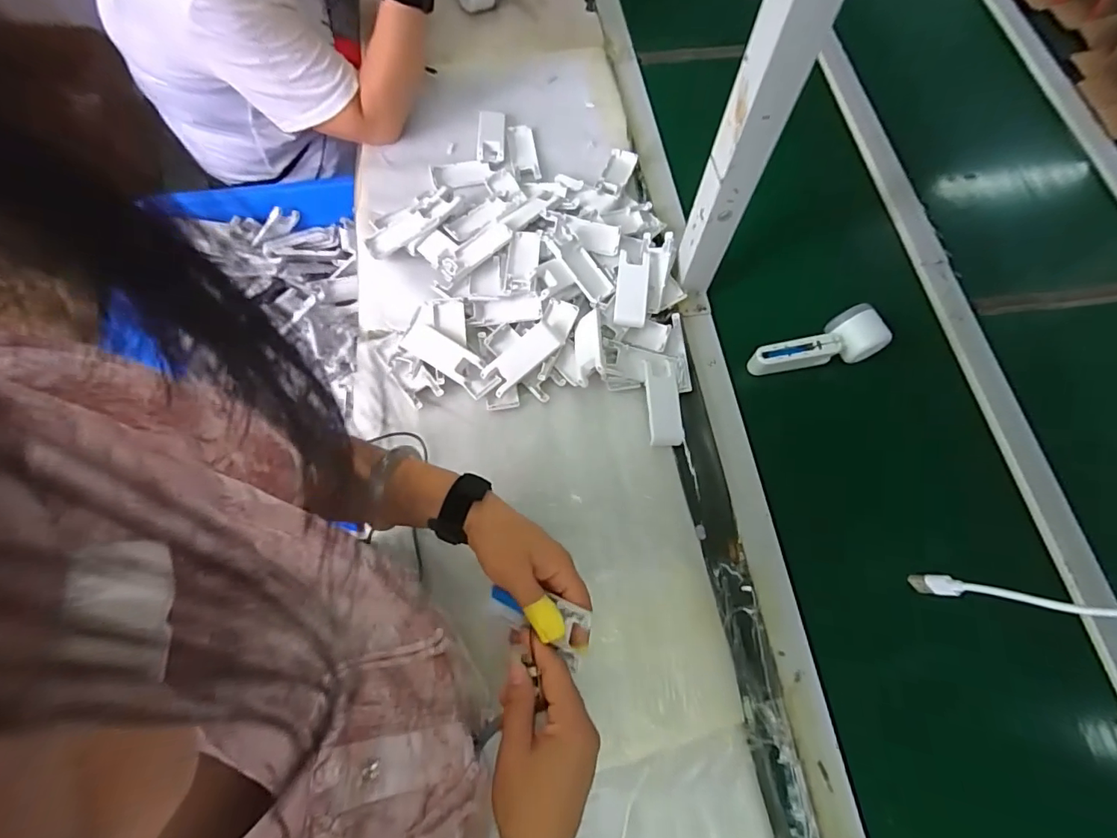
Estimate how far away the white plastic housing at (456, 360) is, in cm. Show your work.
Edges: (408, 330), (495, 388)
Actual size ≈ 12.6 cm
Size in the image = √((495 − 408)² + (388 − 330)²) = 105 px
Focal length ≈ 510 px
Depth = focal length × actual size / size in the image = 510 × 12.6 / 105 = 61.2 cm
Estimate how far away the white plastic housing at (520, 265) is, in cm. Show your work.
Edges: (527, 231), (517, 291)
Actual size ≈ 7.6 cm
Size in the image = √((527 − 517)² + (291 − 231)²) = 61 px
Depth = focal length × actual size / size in the image = 510 × 7.6 / 61 = 63.5 cm
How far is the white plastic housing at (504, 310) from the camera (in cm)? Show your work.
Edges: (466, 313), (542, 307)
Actual size ≈ 9.5 cm
Size in the image = √((542 − 466)² + (313 − 307)²) = 76 px
Depth = focal length × actual size / size in the image = 510 × 9.5 / 76 = 63.8 cm
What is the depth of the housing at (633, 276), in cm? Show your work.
Edges: (637, 239), (628, 327)
Actual size ≈ 11.1 cm
Size in the image = √((637 − 628)² + (327 − 239)²) = 88 px
Depth = focal length × actual size / size in the image = 510 × 11.1 / 88 = 64.3 cm
